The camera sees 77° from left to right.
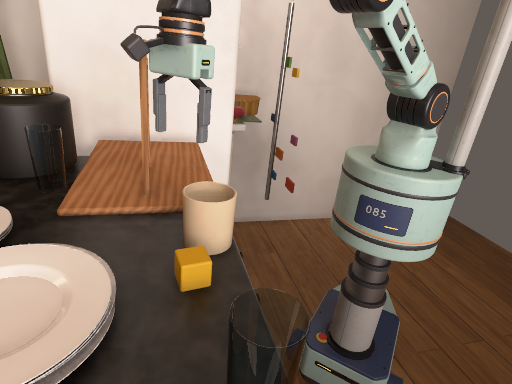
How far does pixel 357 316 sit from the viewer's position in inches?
45.58

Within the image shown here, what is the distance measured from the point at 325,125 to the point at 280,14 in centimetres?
82.2

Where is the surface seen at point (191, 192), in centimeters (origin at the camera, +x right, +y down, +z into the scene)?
(-12.5, 0.1, 62.8)

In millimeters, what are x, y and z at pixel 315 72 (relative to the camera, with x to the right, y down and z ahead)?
(413, -830, 2253)

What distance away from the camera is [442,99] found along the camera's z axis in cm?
85.5

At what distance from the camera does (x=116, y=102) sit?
3.659 ft

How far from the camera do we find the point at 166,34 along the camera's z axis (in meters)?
0.44

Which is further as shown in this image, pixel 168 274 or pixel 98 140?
pixel 98 140

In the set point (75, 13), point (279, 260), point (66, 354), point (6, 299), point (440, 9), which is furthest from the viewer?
point (440, 9)

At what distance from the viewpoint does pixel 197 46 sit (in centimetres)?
43.5

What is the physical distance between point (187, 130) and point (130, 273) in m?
0.78

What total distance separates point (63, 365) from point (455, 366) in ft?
5.74

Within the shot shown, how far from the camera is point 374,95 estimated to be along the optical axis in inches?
96.32

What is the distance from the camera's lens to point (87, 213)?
2.241 ft

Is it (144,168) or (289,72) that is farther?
(289,72)

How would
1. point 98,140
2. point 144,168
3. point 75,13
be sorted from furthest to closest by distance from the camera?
point 98,140 → point 75,13 → point 144,168

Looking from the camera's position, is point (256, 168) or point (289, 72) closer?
point (289, 72)

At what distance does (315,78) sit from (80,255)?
2099 mm

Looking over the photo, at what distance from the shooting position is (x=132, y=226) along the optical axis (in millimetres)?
670

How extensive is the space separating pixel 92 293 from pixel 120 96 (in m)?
0.86

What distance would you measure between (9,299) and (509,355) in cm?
209.3

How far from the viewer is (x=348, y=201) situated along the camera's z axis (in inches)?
38.87

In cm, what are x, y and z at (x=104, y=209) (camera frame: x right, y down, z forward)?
(-32.3, 3.7, 69.2)
